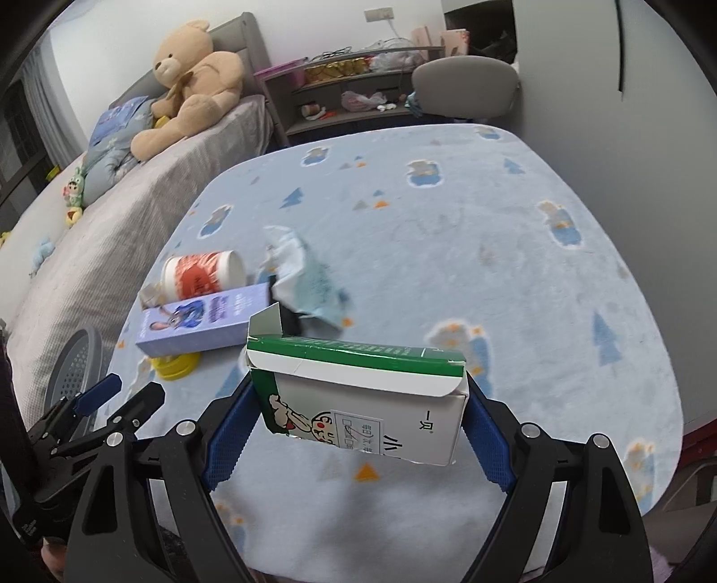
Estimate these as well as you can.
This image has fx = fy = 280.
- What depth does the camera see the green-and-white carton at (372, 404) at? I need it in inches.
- 3.4 in
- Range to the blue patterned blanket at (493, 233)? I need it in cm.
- 27.0 cm
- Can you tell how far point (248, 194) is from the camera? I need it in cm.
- 43.8 cm
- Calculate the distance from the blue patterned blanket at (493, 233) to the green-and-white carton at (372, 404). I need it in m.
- 0.256 m
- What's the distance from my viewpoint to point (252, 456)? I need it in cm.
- 18.1 cm
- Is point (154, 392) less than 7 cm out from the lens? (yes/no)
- no
